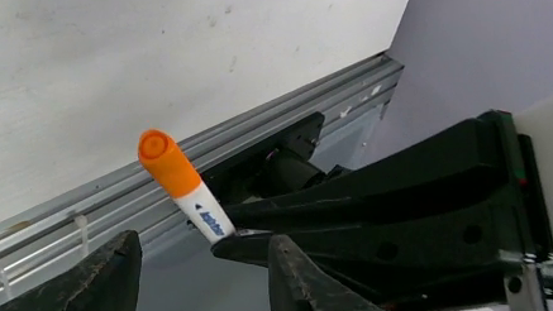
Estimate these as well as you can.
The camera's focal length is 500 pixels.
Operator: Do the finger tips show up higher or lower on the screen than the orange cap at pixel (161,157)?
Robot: lower
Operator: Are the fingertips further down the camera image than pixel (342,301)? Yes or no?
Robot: no
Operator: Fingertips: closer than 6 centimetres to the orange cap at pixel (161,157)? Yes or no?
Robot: yes
